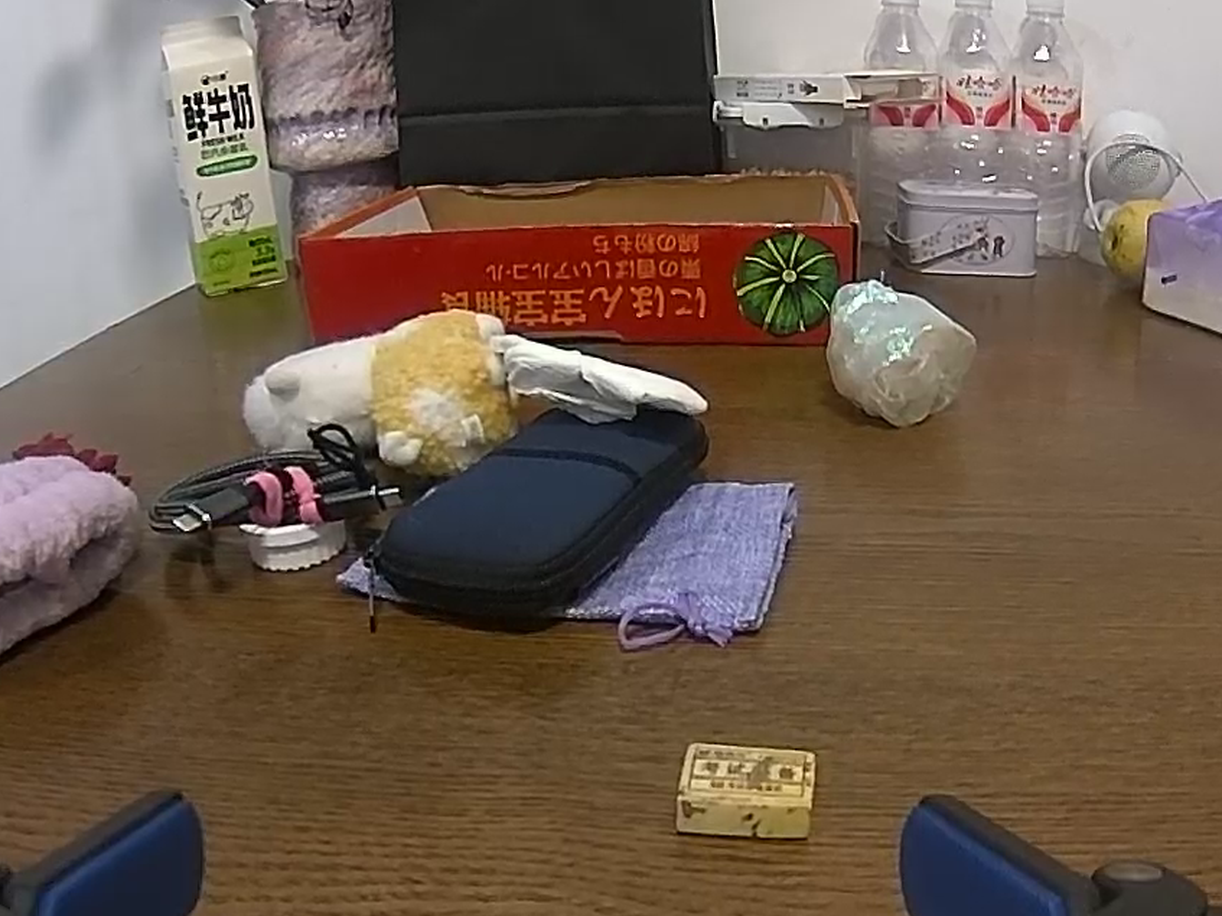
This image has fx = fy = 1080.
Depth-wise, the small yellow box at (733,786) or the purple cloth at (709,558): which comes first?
small yellow box
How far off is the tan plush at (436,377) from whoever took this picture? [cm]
39.9
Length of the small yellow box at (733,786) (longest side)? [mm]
30
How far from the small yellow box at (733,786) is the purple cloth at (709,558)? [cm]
11.5
